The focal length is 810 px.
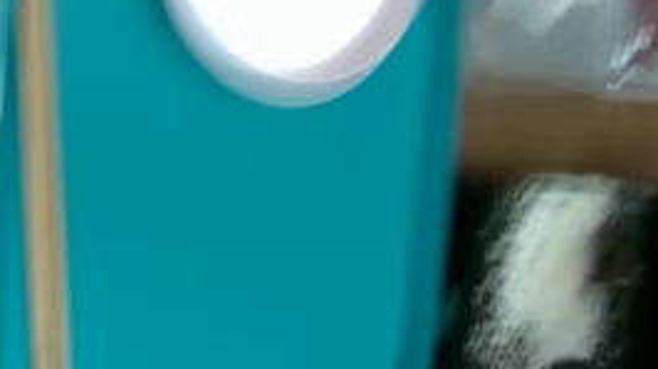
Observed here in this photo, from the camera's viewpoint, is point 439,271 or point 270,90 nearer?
point 270,90

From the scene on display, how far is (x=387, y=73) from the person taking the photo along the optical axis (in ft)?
1.66

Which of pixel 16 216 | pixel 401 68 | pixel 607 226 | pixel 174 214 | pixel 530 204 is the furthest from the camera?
pixel 607 226

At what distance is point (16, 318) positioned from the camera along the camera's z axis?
36.5 centimetres

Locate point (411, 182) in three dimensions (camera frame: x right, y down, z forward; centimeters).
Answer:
(4.9, -0.3, 53.8)

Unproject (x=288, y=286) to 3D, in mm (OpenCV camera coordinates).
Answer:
(-26, 58, 482)

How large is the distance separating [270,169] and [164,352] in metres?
0.12

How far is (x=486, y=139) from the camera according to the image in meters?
0.59

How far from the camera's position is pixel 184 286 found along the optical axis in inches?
16.99

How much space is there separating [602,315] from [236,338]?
0.37 meters

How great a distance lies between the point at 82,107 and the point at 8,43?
5.0 centimetres

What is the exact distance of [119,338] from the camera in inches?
16.10

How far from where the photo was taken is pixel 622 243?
71.7 cm

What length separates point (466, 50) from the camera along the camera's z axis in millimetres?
547

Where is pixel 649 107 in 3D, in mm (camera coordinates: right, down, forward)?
(254, -65, 720)

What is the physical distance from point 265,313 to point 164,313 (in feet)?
0.23

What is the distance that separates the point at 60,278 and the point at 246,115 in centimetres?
13.3

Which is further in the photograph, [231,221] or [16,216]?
[231,221]

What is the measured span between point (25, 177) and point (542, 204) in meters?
0.40

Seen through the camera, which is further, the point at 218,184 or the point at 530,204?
the point at 530,204

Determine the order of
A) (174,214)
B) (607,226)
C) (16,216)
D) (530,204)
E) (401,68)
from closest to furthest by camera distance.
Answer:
1. (16,216)
2. (174,214)
3. (401,68)
4. (530,204)
5. (607,226)

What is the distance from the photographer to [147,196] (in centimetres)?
40.5

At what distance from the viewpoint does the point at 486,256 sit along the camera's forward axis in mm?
600
